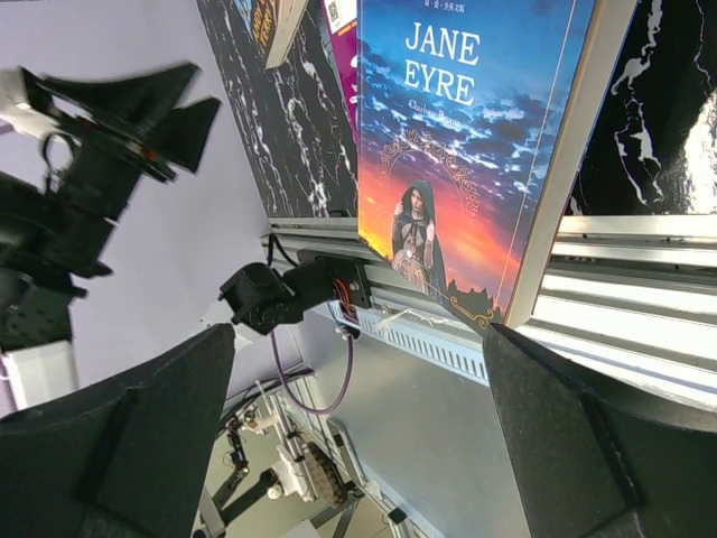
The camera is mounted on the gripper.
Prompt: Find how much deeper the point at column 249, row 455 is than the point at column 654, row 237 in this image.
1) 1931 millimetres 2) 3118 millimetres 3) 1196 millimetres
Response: 3) 1196 millimetres

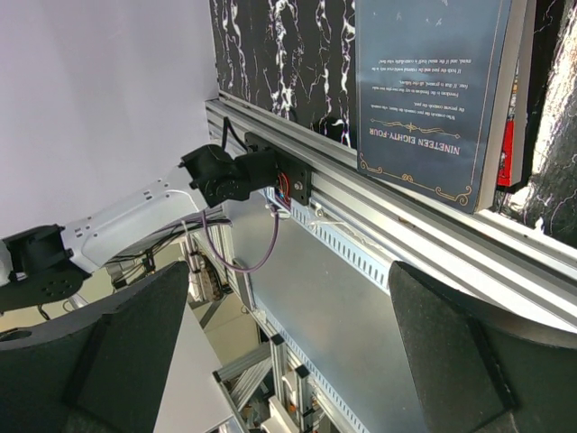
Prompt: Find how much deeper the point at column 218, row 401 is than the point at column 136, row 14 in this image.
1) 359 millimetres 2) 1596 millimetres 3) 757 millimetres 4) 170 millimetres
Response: 2) 1596 millimetres

